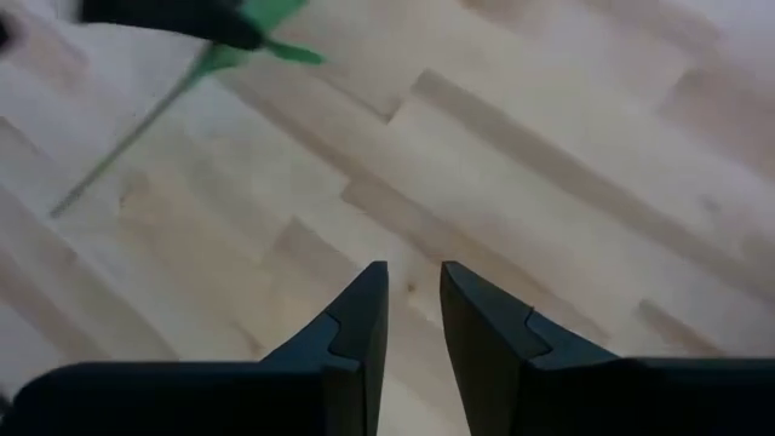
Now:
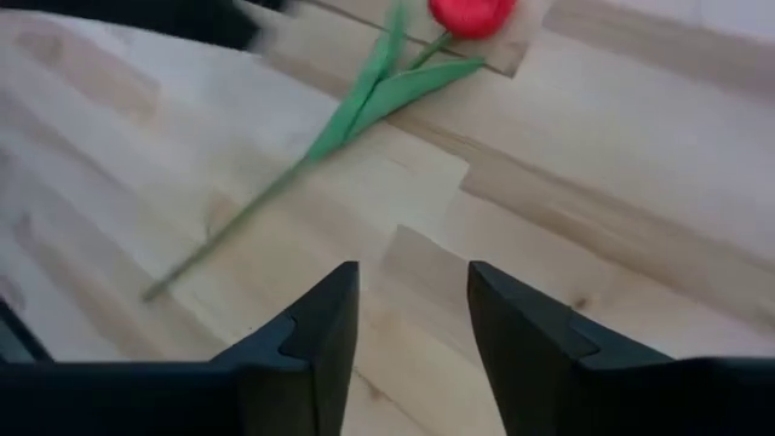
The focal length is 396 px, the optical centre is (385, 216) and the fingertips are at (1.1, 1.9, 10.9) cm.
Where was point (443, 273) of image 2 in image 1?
[323, 259]
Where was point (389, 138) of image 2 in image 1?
[287, 147]
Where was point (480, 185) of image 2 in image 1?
[356, 197]
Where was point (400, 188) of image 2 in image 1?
[294, 188]
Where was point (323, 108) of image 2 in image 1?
[242, 115]
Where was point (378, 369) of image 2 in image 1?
[258, 326]
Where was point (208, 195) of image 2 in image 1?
[126, 172]
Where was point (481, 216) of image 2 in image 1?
[355, 221]
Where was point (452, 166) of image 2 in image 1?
[335, 178]
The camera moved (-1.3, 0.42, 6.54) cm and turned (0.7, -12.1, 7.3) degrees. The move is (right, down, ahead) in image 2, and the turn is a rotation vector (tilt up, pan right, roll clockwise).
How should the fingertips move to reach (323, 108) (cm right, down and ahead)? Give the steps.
Match in image 1: (242, 115)
Lens distortion: small
Corrected for the turn = (242, 115) rotated by (-0.7, 12.1, -7.3) degrees = (321, 138)
Disparity in y = 138 - 108 = 30 px
Pixels from centre = 138 - 216 = -78 px
Depth = (focal length * move down - pixels from centre * move ahead) / disparity = (396 * 0.42 - (-78) * 6.54) / 30 = (166.32 - (-510.12)) / 30 = 676.44 / 30 = 22.5 cm
Right of the camera = (x - centre x) * depth / focal length = (323 - 385) * 22.5 / 396 = -3.5 cm
Down from the camera = (y - centre y) * depth / focal length = (108 - 216) * 22.5 / 396 = -6.1 cm
From the fingertips = (right, down, depth) - fingertips = (-3.5, -6.1, 22.5) - (1.1, 1.9, 10.9) = (-4.6, -8.0, 11.6) cm
Between the fingers? no
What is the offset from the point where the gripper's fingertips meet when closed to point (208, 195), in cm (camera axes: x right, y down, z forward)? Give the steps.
Match in image 1: (126, 172)
Lens distortion: small, but the parallax is too slight for a reliable depth
Depth by eye: about 27.3 cm
Right of the camera = (x - centre x) * depth / focal length = (208 - 385) * 27.3 / 396 = -12.2 cm
Down from the camera = (y - centre y) * depth / focal length = (195 - 216) * 27.3 / 396 = -1.4 cm
From the fingertips = (right, down, depth) - fingertips = (-12.2, -1.4, 27.3) - (1.1, 1.9, 10.9) = (-13.3, -3.3, 16.4) cm
Between the fingers? no
